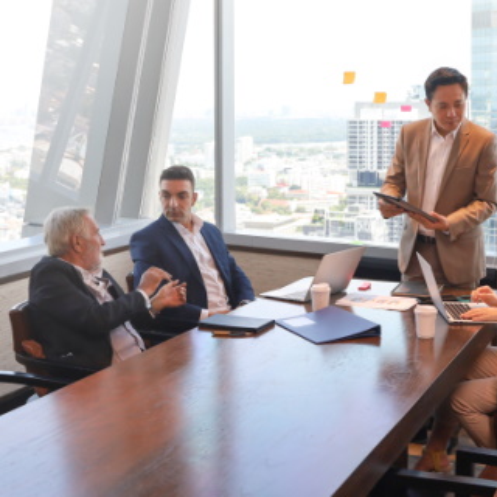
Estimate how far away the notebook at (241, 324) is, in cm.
325.8
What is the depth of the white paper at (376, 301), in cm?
366.6
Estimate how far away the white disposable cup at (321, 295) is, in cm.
350.4
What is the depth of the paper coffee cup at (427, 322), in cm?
306.9
